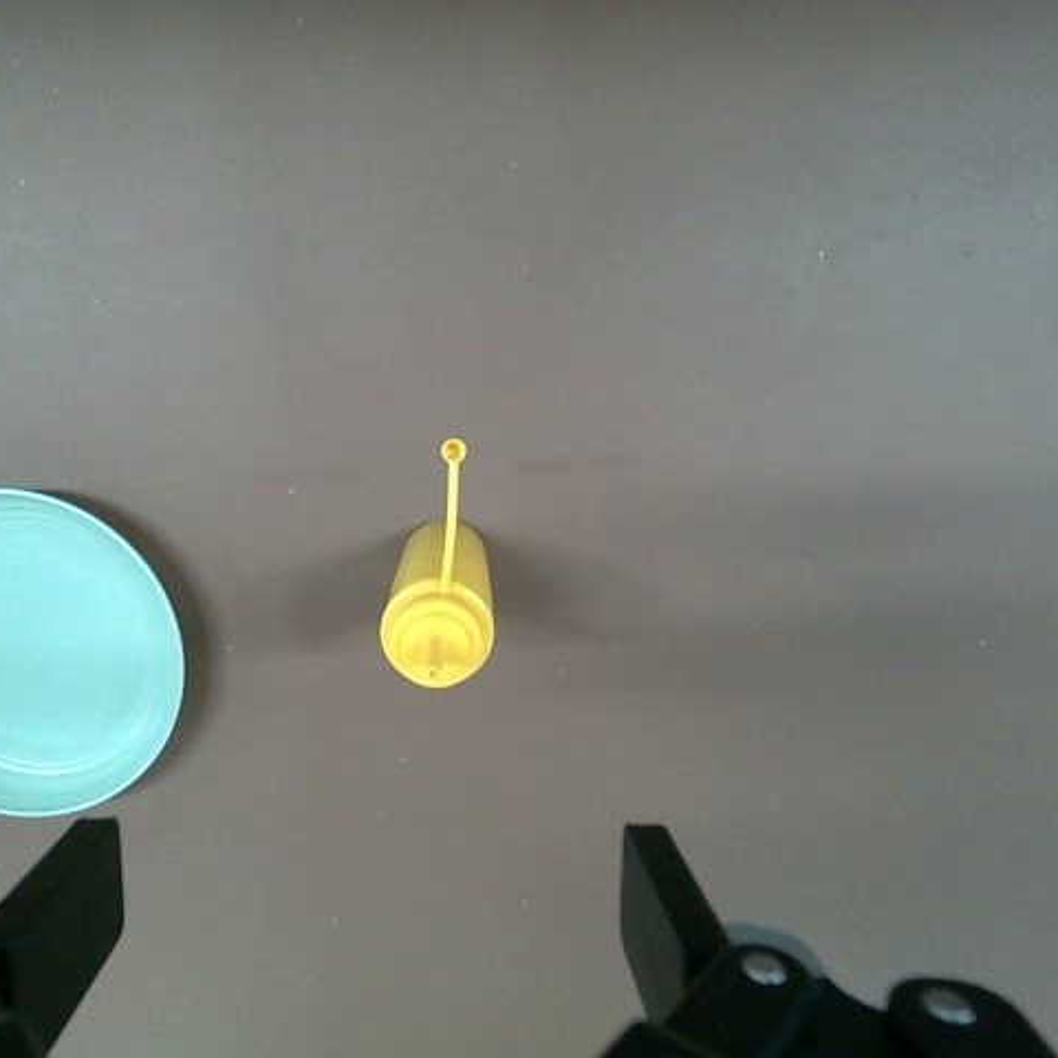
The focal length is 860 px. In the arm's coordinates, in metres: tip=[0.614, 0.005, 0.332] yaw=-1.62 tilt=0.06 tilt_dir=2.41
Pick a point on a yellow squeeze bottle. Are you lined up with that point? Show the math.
Yellow squeeze bottle: pixel (437, 622)
Going straight down, the gripper lands at: (421, 605)
Error right in the picture ≈ 0.006 m
Error up in the picture ≈ -0.007 m
Picture right, in the arm's axes = (cos(yaw), sin(yaw)) = (cos(-1.62), sin(-1.62)) = (-0.049, -0.999)
Picture up, in the arm's axes = (-sin(yaw), cos(yaw)) = (0.999, -0.049)
Move = error right * picture right + error up * picture up = 0.006 * (-0.049, -0.999) + (-0.007) * (0.999, -0.049) = (-0.007, -0.006) m
New position = tip + move = (0.614, 0.005) + (-0.007, -0.006) = (0.607, -0.001) m
Distance to move = sqrt((-0.007)^2 + (-0.006)^2) = 0.009 m
Lined up (within 0.02 m)? 0.009 < 0.02, so yes
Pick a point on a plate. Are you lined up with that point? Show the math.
Plate: pixel (16, 651)
Going straight down, the gripper lands at: (421, 605)
Error right in the picture ≈ -0.250 m
Error up in the picture ≈ -0.064 m
Picture right, in the arm's axes = (cos(yaw), sin(yaw)) = (cos(-1.62), sin(-1.62)) = (-0.049, -0.999)
Picture up, in the arm's axes = (-sin(yaw), cos(yaw)) = (0.999, -0.049)
Move = error right * picture right + error up * picture up = -0.250 * (-0.049, -0.999) + (-0.064) * (0.999, -0.049) = (-0.052, 0.253) m
New position = tip + move = (0.614, 0.005) + (-0.052, 0.253) = (0.562, 0.258) m
Distance to move = sqrt((-0.052)^2 + 0.253^2) = 0.258 m
Lined up (within 0.02 m)? 0.258 >= 0.02, so no
